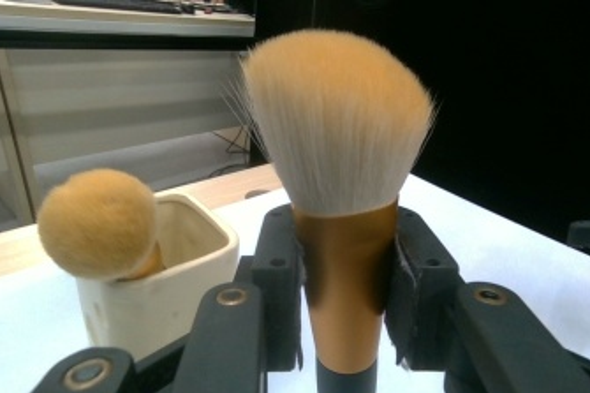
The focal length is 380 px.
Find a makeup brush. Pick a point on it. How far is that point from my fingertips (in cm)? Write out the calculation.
Where the fingertips would meet: at (335, 236), depth: about 11.4 cm
Makeup brush: at (99, 210), depth: about 14.1 cm
Ahead = object depth - fingertip depth = 14.1 - 11.4 = 2.7 cm
Right of the fingertips: about -8.5 cm
Down from the fingertips: about -0.8 cm
Total distance = sqrt(ahead^2 + right^2 + down^2) = sqrt(2.7^2 + (-8.5)^2 + (-0.8)^2) = 9.0 cm
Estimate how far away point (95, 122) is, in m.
1.396
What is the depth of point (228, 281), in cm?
23.5
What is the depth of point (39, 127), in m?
1.260
